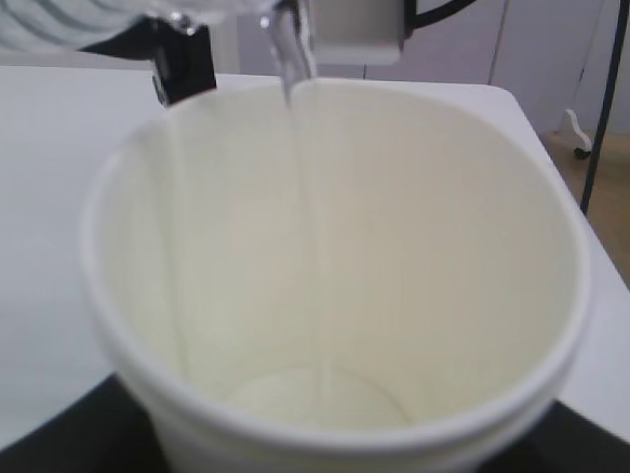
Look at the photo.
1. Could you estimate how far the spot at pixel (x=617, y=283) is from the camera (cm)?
35.9 centimetres
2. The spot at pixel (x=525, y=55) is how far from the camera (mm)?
1855 millimetres
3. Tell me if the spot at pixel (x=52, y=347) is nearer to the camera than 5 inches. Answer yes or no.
no
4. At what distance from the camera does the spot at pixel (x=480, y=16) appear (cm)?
175.2 centimetres
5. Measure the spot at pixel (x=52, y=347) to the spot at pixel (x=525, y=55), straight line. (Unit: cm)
191.8 centimetres
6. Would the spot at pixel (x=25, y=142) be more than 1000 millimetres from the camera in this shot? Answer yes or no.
no
